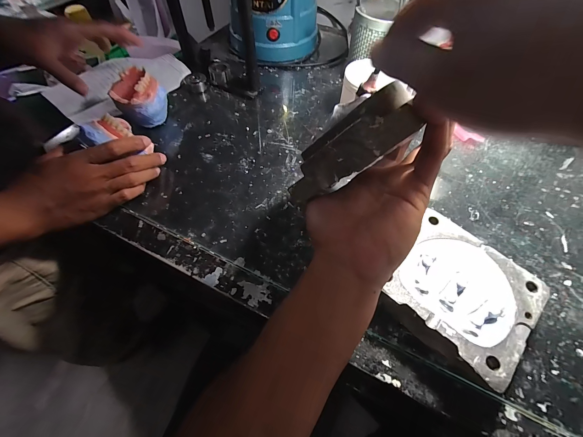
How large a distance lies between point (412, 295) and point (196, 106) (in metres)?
0.418

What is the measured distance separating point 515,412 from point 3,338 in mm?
577

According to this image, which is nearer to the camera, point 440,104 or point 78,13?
point 440,104

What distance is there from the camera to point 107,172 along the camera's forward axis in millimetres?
306

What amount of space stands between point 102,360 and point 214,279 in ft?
1.883

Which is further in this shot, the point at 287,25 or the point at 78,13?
the point at 78,13

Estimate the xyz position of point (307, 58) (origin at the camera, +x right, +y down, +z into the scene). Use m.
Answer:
(0.031, -0.312, 0.530)

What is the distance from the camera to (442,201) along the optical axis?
13.64 inches

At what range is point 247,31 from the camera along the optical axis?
381 millimetres

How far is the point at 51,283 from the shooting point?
0.370 m

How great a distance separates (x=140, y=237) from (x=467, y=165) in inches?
17.30

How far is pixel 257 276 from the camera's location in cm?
28.8

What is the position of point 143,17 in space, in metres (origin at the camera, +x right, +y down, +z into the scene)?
(-0.311, -0.423, 0.570)

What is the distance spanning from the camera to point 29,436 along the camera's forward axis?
0.856 meters

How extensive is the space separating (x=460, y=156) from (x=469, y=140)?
0.037 m

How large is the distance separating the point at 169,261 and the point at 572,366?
40.2 centimetres

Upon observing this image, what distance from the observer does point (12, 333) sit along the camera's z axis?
0.358 m

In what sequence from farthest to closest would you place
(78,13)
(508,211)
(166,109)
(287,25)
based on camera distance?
(78,13)
(287,25)
(166,109)
(508,211)

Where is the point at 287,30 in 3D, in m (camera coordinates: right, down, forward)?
(-0.007, -0.331, 0.478)

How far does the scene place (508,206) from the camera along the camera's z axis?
0.346 m

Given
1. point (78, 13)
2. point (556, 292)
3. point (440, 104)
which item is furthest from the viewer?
point (78, 13)

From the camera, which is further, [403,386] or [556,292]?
[556,292]

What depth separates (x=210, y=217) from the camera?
325 millimetres
